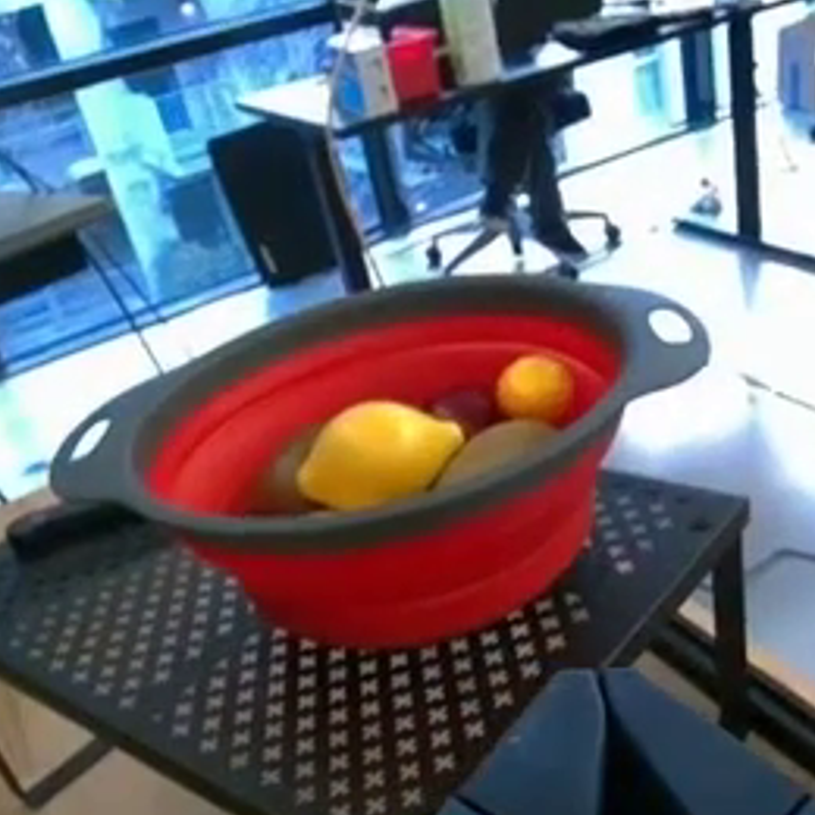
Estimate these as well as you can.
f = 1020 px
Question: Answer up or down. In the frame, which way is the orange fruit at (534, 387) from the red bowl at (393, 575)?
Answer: up

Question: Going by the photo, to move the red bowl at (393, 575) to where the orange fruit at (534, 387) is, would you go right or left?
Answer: right

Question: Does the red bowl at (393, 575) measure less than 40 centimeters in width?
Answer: yep

